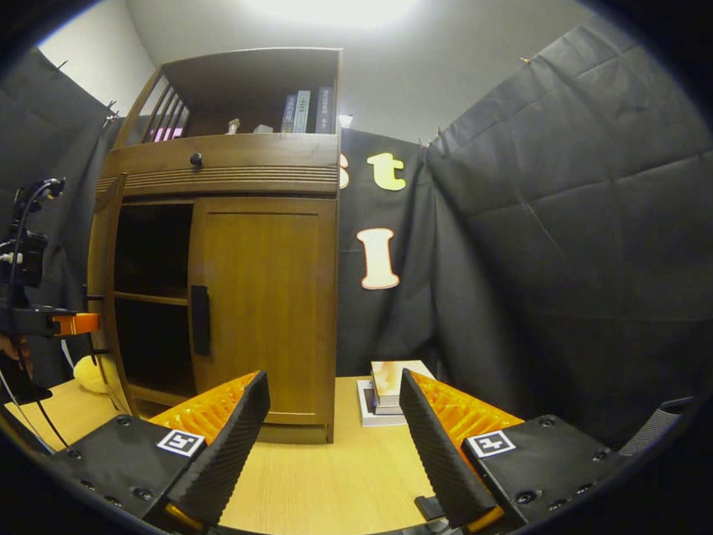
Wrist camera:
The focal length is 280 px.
Q1. Find the distance between pixel (270,214) and pixel (389,91). Give it in millimetres.
A1. 1416 mm

Q2. Could you check which is nearer to the camera, pixel (382,103) or pixel (320,405)?
A2. Pixel (320,405)

Q3. Given pixel (389,91) and the shelf @ (166,299), return the one closer to the camera.
A3. The shelf @ (166,299)

Q4. What's the depth to pixel (270,214), in millimetres?
A4. 446 mm

Q5. I'm trying to figure out if pixel (200,201) or pixel (420,251) is closer to the camera. Which?
A5. Pixel (200,201)

Q6. Depth of pixel (225,282) from the viewer, in millimetres?
A6. 431 mm

